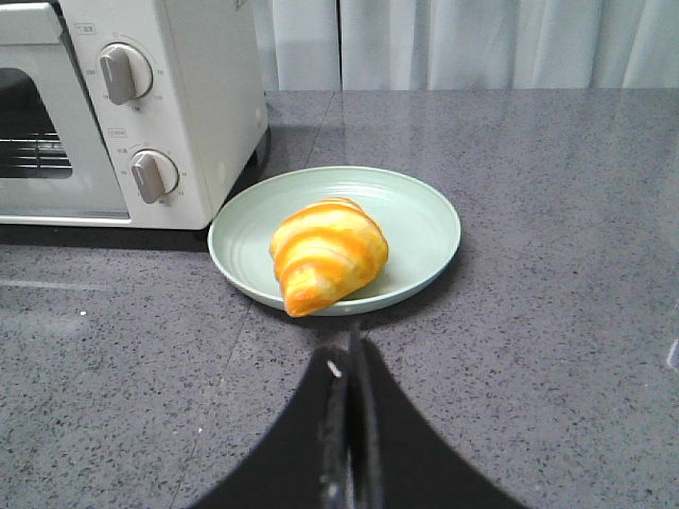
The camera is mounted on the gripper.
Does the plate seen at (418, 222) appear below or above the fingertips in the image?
Above.
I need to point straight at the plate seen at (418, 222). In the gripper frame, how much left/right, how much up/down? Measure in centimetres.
6.4 to the right; 6.8 down
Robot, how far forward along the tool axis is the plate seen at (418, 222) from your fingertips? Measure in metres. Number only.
0.321
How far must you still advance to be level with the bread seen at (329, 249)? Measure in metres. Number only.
0.208
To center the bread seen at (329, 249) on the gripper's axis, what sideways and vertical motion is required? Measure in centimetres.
0.9 to the left; 4.9 down
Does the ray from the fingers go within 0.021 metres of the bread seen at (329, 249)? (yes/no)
No.
